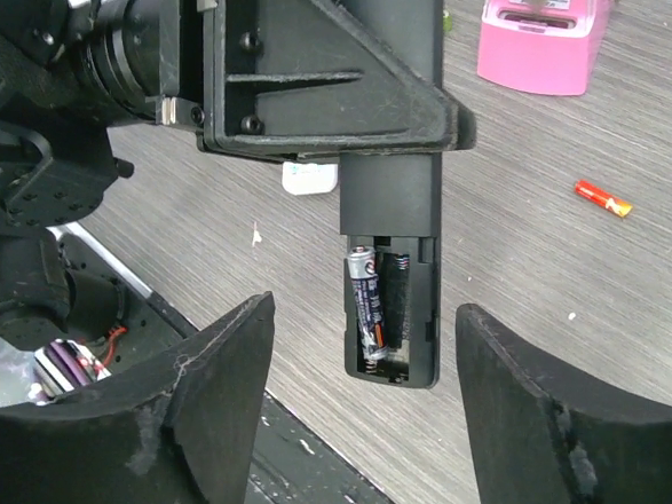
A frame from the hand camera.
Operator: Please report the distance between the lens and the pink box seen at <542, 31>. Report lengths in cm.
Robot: 34.9
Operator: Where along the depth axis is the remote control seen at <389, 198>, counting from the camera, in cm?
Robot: 17.3
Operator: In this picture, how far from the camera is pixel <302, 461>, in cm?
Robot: 39.5
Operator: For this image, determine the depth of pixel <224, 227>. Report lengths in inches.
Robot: 18.9
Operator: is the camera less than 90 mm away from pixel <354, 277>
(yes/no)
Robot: no
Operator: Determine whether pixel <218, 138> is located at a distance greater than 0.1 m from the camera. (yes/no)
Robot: yes
